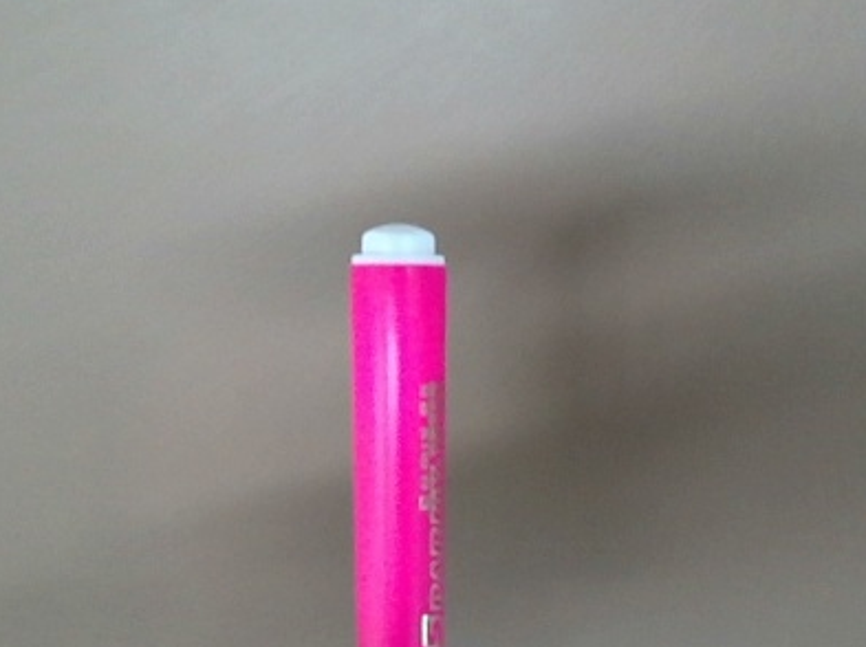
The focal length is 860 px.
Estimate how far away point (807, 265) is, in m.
0.26
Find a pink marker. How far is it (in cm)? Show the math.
Location: (397, 271)
Edge pixels: (355, 512), (444, 512)
Size in the image = 444 - 355 = 89 px
Real size ~ 1.4 cm
Depth = focal length * real size / size in the image = 860 * 1.4 / 89 = 13.5 cm
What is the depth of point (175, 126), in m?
0.25
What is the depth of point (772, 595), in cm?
30.6
